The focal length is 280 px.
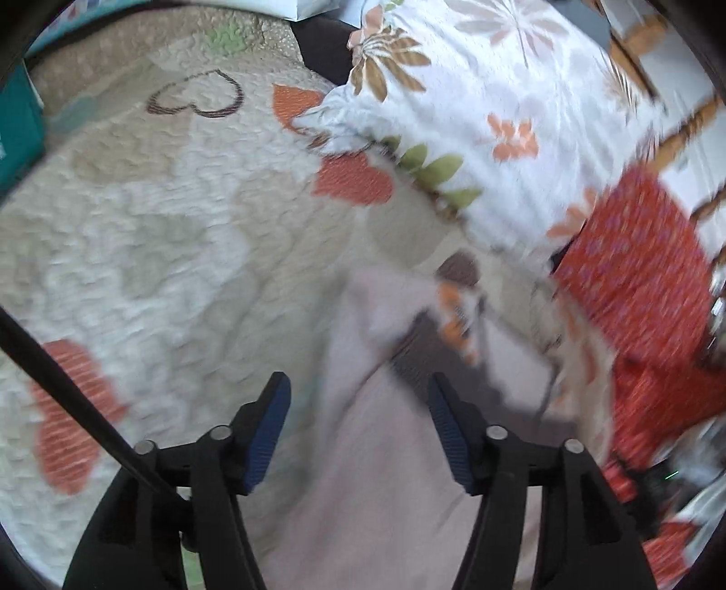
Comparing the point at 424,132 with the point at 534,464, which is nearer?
the point at 534,464

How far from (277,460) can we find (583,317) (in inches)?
25.24

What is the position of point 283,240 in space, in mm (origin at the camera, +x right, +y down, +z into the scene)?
(-58, -48, 203)

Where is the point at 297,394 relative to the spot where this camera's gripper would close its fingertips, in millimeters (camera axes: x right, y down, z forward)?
(-40, 24, 41)

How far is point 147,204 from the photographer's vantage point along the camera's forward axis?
0.493ft

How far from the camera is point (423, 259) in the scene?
272 millimetres

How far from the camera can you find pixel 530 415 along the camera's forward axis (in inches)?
10.39

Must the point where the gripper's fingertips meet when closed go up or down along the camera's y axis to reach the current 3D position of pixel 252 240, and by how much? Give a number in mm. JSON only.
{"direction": "up", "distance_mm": 80}

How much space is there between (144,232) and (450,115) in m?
0.31

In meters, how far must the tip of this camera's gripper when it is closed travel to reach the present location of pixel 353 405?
0.07

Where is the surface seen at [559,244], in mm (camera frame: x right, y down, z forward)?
(301, -90, 335)

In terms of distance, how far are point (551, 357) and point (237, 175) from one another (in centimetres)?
43.4

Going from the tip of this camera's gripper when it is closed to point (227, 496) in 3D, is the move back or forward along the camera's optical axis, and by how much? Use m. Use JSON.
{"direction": "back", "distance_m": 0.081}

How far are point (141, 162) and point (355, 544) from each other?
0.33m

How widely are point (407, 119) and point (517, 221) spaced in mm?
190

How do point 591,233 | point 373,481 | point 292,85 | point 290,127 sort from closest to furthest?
1. point 373,481
2. point 290,127
3. point 292,85
4. point 591,233

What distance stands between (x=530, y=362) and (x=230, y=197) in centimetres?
36.8

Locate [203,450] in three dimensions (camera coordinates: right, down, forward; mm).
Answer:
(-45, 42, 63)

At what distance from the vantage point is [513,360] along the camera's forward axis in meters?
0.29

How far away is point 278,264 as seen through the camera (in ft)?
0.64

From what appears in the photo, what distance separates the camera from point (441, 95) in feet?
0.78

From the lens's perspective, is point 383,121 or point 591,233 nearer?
point 383,121

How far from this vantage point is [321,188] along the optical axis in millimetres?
238

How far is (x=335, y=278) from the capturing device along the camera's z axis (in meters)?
0.22

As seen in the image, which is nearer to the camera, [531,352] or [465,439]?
[465,439]

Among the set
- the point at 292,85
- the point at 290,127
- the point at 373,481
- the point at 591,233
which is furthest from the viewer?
the point at 591,233

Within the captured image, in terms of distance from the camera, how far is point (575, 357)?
37.8 cm
